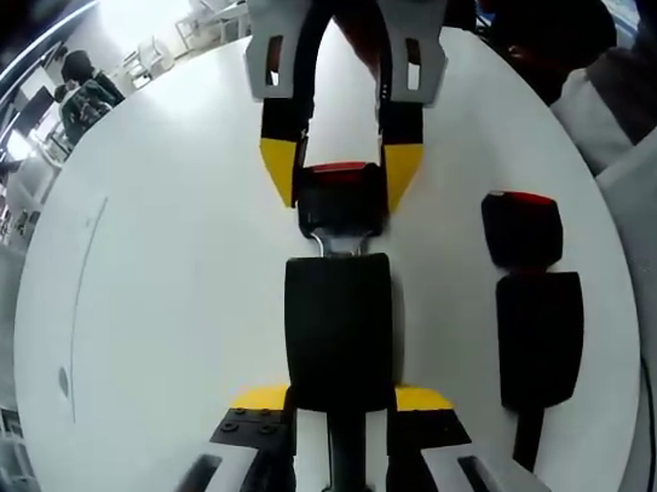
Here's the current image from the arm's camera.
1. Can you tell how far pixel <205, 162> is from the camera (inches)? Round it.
9 inches
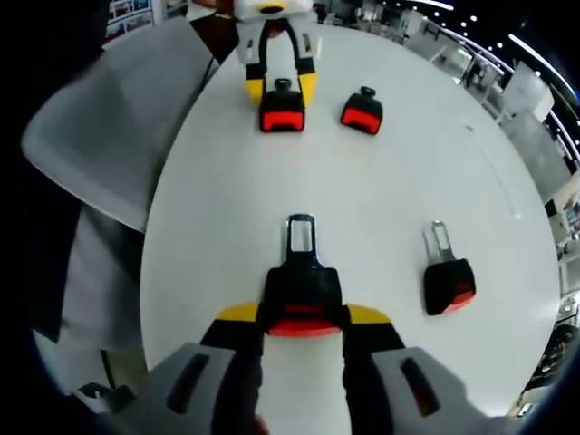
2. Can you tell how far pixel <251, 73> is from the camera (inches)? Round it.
7 inches
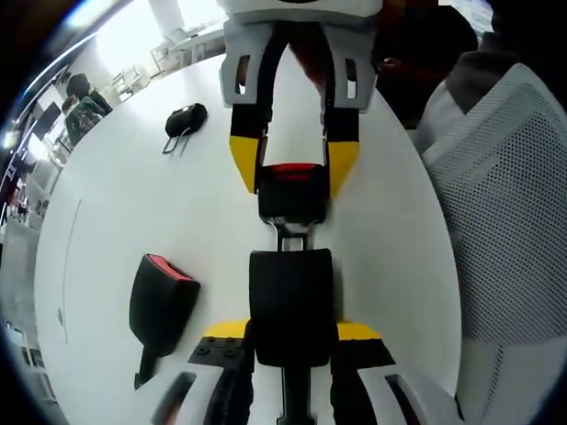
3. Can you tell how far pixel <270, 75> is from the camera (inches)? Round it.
4 inches
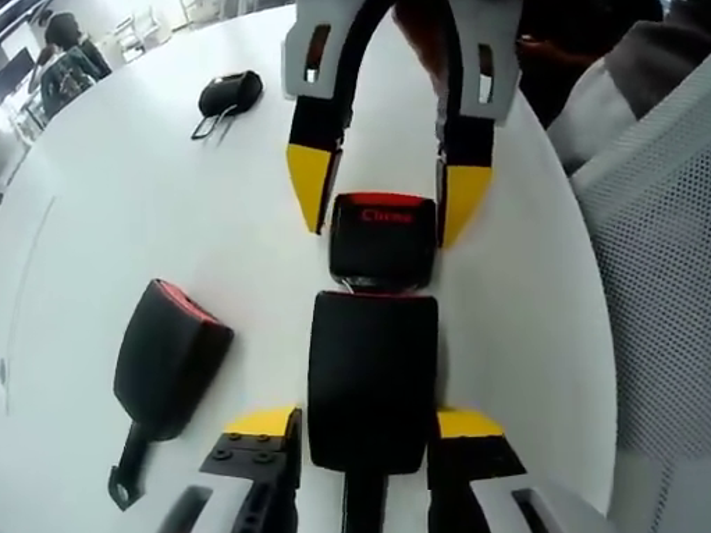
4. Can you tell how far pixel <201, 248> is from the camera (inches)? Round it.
7 inches
